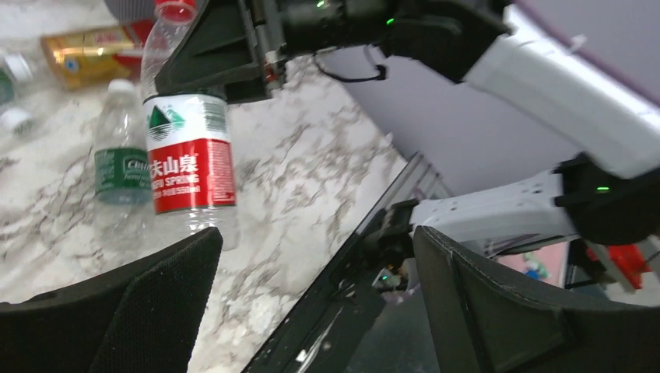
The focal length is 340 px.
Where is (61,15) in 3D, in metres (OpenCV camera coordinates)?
(-0.394, -0.254, 0.485)

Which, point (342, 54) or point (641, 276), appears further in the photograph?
point (641, 276)

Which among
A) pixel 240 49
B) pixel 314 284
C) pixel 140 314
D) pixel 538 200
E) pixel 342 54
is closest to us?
pixel 140 314

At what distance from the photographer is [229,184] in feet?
0.883

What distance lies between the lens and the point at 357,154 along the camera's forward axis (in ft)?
2.319

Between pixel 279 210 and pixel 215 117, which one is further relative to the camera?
pixel 279 210

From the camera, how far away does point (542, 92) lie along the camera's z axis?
10.95 inches

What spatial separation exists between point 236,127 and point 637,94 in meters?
0.513

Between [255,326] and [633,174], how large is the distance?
0.462 meters

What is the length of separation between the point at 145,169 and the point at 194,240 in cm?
35.2

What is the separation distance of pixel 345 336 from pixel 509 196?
322mm

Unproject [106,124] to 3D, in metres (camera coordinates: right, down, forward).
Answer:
(-0.315, -0.092, 0.464)

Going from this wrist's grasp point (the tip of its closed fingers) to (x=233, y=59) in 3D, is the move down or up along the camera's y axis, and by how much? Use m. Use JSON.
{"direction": "up", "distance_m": 0.117}

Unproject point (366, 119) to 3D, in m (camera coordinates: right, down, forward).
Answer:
(0.077, -0.162, 0.764)

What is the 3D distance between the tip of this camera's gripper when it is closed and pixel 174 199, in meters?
0.148

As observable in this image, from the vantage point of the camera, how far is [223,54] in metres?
0.253

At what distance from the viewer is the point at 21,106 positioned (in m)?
0.418

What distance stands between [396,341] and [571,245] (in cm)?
95.2

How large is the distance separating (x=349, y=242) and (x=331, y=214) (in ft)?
0.193

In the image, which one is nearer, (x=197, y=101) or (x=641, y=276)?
(x=197, y=101)

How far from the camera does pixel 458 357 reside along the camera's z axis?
10.0 centimetres

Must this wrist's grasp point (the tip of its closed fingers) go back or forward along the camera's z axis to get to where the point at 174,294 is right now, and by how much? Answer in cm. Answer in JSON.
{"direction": "back", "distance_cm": 4.4}

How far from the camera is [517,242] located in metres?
0.758

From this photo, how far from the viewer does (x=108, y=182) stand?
1.258ft

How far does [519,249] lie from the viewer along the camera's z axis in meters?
0.763

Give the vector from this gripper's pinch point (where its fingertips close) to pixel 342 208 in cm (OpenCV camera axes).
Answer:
(2.4, 1.5, 48.2)

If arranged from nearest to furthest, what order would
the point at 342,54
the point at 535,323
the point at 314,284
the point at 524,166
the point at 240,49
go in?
the point at 535,323
the point at 240,49
the point at 314,284
the point at 524,166
the point at 342,54
